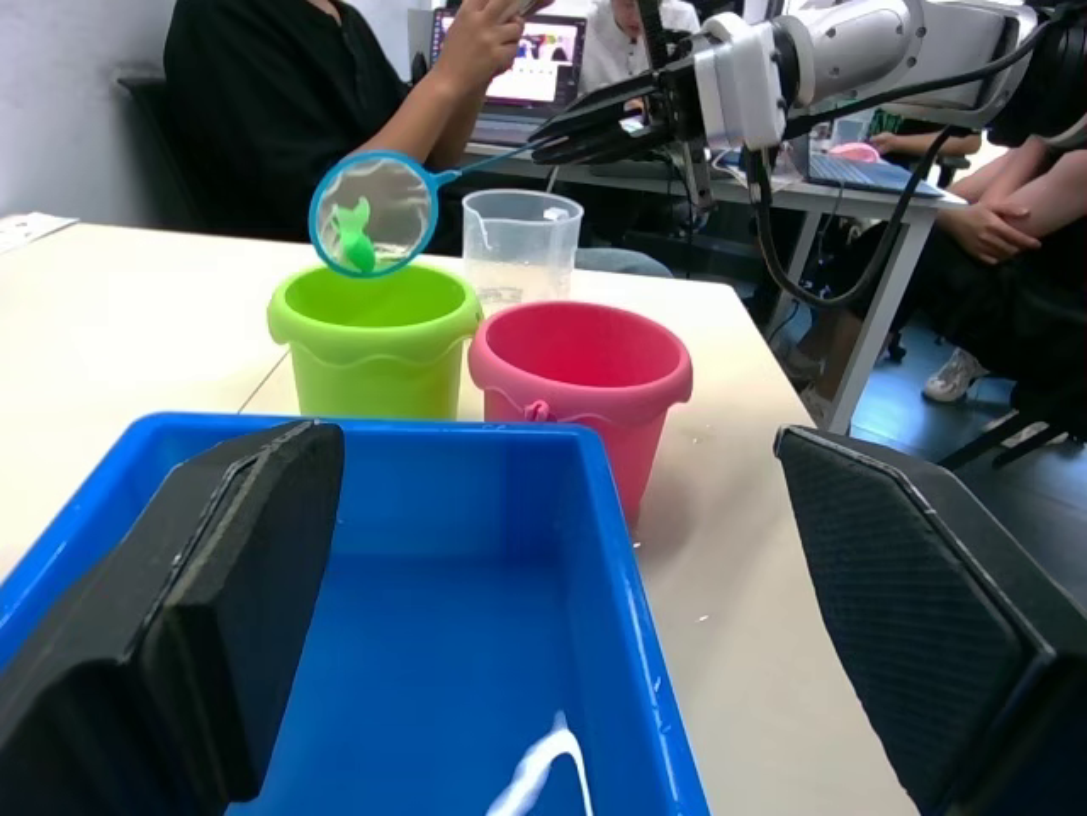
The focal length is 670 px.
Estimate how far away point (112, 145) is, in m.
0.839
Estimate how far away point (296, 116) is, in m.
0.880
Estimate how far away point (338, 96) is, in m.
0.935
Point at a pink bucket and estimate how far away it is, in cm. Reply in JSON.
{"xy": [605, 369], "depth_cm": 38.3}
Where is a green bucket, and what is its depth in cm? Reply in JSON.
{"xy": [376, 344], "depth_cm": 32.9}
